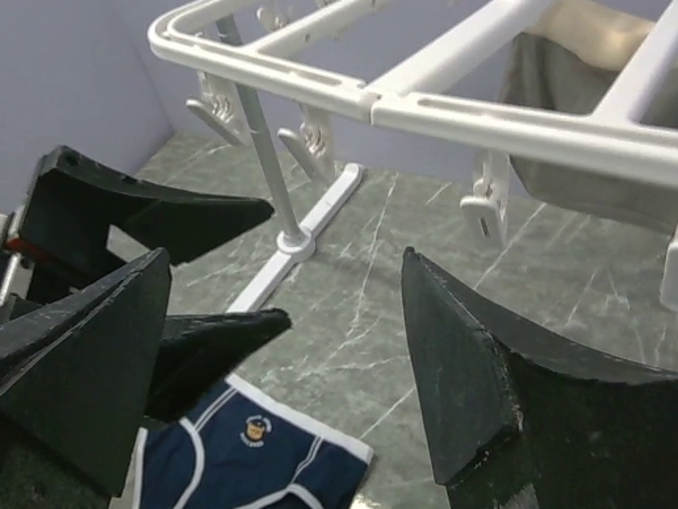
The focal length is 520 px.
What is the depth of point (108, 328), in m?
0.102
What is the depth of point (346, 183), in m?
0.883
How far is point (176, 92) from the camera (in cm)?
109.3
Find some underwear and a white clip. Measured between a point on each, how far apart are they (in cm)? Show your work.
Underwear: pixel (243, 455), depth ≈ 61.6 cm
White clip: pixel (310, 146), depth ≈ 26.4 cm
Gap in the image plane ≈ 34.3 cm
Depth gap = 61.6 - 26.4 = 35.2 cm
Total distance = √(gap in the image plane² + depth gap²) = √(34.3² + 35.2²) = 49.1 cm
